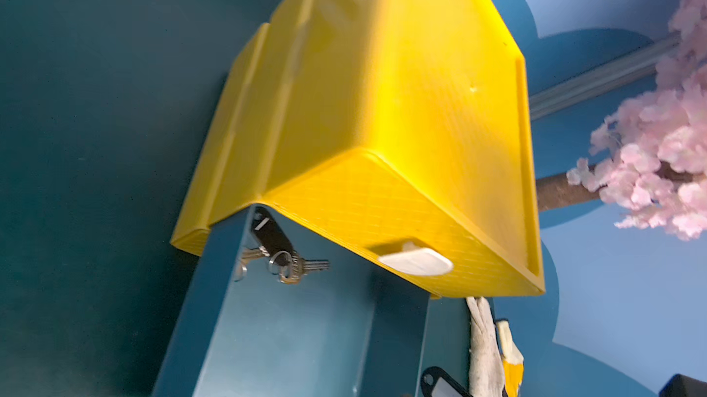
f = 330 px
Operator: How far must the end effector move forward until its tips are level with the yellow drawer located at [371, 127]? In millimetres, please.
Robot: 65 mm
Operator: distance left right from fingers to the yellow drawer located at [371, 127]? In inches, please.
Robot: right: 0.9 in
